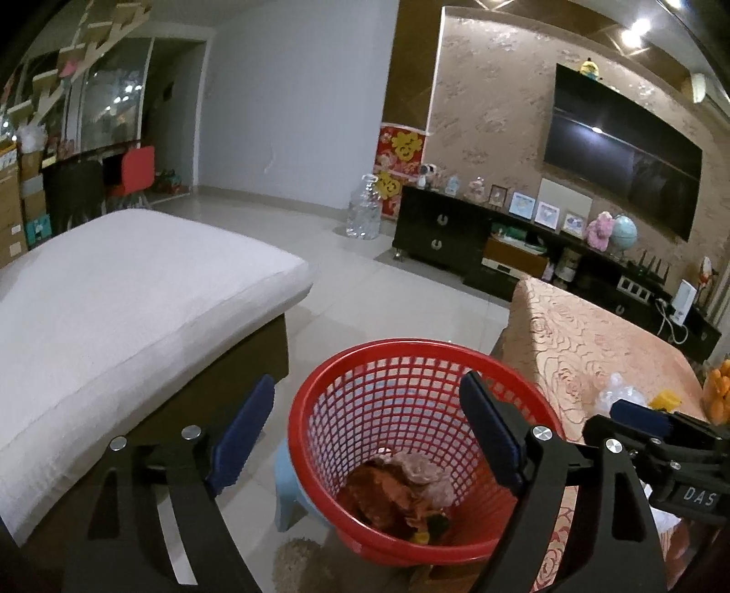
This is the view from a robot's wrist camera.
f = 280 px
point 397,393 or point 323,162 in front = point 397,393
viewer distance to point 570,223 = 1.14 metres
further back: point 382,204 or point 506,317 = point 382,204
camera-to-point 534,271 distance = 1.31 metres
